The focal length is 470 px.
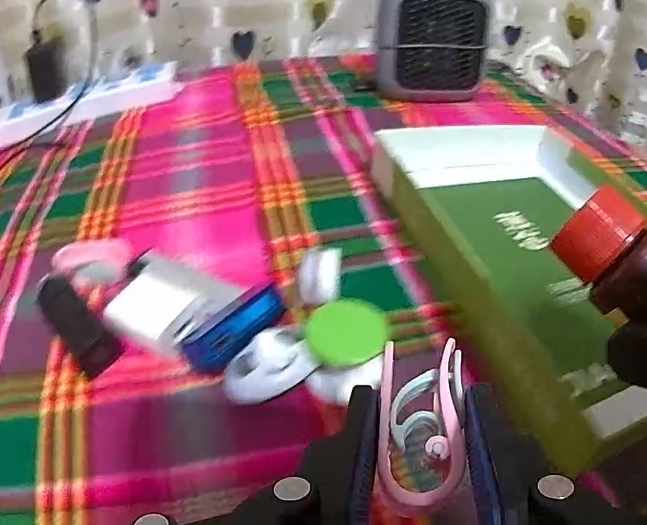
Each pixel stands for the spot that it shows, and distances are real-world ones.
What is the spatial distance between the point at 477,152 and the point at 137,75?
1.283 ft

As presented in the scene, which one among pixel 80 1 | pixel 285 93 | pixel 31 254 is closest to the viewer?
pixel 31 254

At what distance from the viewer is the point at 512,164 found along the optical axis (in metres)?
0.346

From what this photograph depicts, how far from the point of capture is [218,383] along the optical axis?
202 millimetres

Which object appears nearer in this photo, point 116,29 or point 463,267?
point 463,267

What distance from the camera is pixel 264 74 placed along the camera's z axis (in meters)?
0.530

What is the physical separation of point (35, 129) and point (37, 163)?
85 mm

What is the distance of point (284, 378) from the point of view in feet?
0.590

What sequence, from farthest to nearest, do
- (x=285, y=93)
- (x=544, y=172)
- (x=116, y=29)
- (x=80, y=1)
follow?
(x=116, y=29), (x=80, y=1), (x=285, y=93), (x=544, y=172)

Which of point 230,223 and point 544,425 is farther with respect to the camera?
point 230,223

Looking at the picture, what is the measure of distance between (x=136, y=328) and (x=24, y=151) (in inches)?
13.41

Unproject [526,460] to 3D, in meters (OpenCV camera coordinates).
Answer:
(0.039, 0.039, 0.080)

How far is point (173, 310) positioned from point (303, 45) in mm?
625

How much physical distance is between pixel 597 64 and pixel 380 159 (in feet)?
2.422

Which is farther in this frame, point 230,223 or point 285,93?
point 285,93

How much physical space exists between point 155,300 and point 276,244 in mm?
86

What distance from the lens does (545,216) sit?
293mm

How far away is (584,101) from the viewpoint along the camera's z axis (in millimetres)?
829

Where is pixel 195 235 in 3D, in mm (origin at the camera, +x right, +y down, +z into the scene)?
(-81, -17, 286)

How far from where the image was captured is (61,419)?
0.608 feet

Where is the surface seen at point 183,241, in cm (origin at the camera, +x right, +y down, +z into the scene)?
(-8.7, -1.3, 28.1)

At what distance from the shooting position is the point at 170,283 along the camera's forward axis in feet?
0.740

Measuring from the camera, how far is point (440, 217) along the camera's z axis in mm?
232
